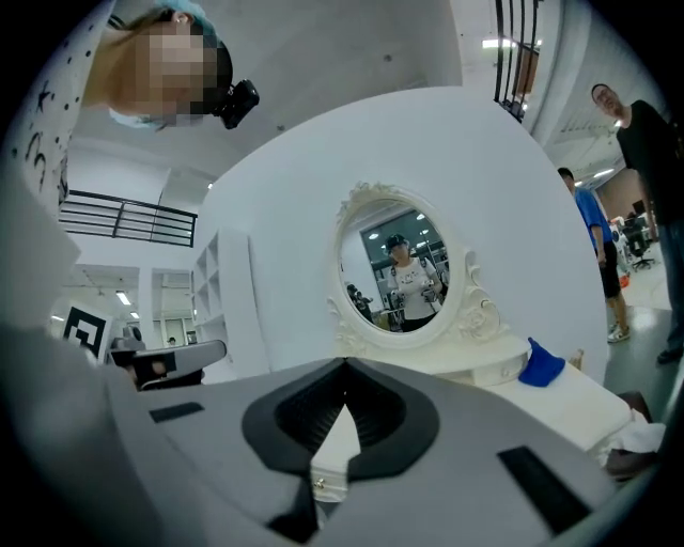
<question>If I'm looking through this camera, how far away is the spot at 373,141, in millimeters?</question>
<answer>702 millimeters</answer>
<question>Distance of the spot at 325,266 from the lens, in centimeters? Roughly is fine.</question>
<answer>79 centimeters</answer>
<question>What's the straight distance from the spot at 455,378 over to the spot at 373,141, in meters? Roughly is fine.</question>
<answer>1.12 meters</answer>
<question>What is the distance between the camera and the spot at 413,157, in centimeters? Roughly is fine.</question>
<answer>60 centimeters</answer>
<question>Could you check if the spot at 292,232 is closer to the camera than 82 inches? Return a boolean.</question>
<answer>True</answer>
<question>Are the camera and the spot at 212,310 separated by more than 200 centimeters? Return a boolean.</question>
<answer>False</answer>
